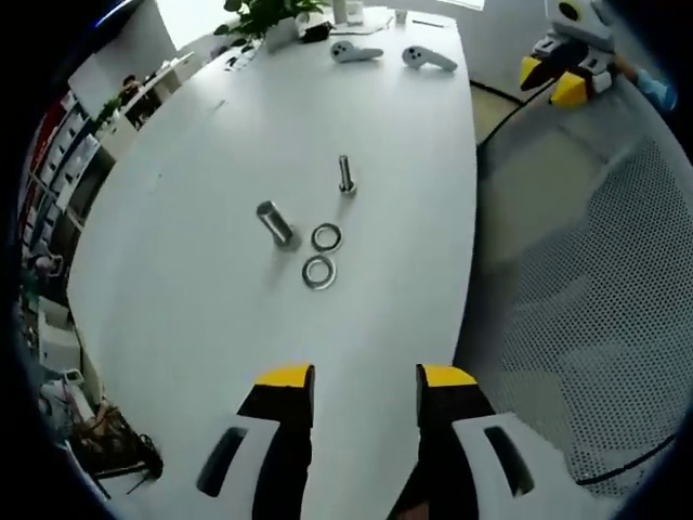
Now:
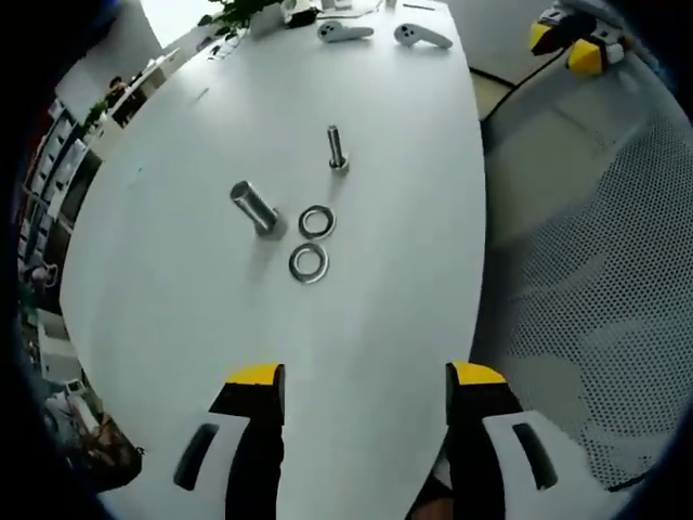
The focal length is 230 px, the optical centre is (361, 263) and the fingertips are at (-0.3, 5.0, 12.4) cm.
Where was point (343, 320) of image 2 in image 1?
[347, 323]
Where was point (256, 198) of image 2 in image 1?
[278, 216]
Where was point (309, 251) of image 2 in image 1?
[320, 262]
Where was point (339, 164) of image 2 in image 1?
[348, 187]
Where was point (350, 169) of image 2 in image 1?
[358, 192]
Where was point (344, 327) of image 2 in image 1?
[348, 330]
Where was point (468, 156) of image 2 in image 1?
[463, 184]
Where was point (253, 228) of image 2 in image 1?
[272, 239]
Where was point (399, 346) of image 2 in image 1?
[394, 350]
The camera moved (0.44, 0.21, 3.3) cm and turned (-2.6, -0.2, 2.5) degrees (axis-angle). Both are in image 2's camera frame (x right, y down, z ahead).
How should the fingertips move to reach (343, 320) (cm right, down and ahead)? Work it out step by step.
In image 1: (347, 323)
Lens distortion: small
With the camera's turn undone = (347, 323) rotated by (2.6, 0.2, -2.5) degrees = (350, 312)
Shift in y = 312 − 320 = -8 px, too small to triangulate
Estimated depth ≈ 18.5 cm
Right of the camera = (x − centre x) × depth ÷ focal length = (343 − 361) × 18.5 ÷ 230 = -1.4 cm
Down from the camera = (y − centre y) × depth ÷ focal length = (320 − 263) × 18.5 ÷ 230 = 4.6 cm
From the fingertips = (right, down, depth) − fingertips = (-1.4, 4.6, 18.5) − (-0.3, 5.0, 12.4) = (-1.1, -0.4, 6.1) cm
Between the fingers? no
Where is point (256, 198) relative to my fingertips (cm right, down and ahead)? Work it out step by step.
In image 1: (278, 216)
Lens distortion: too large to triangulate
Estimated depth ≈ 16.0 cm
Right of the camera ≈ -8.2 cm
Down from the camera ≈ -5.0 cm
From the fingertips = (right, down, depth) − fingertips = (-8.2, -5.0, 16.0) − (-0.3, 5.0, 12.4) = (-7.9, -10.0, 3.6) cm
Between the fingers? no
